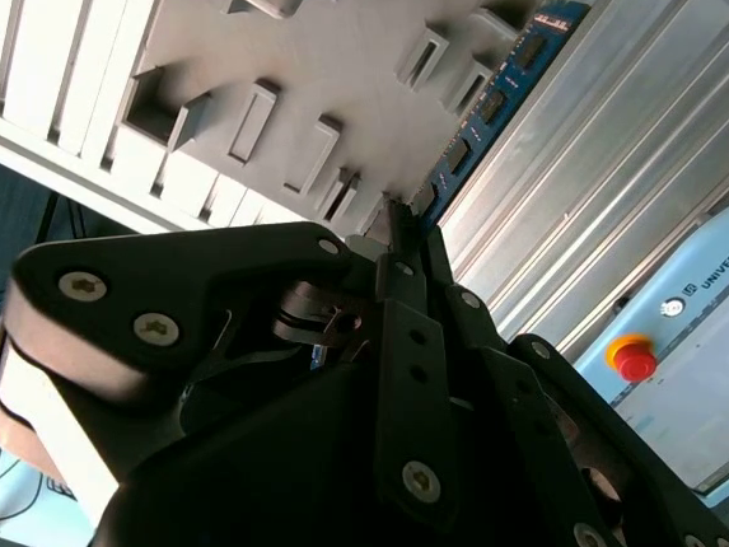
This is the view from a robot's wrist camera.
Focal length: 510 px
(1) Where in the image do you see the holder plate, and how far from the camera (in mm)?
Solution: (323, 62), 326 millimetres
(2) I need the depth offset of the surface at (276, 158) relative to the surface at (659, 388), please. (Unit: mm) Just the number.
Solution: -56
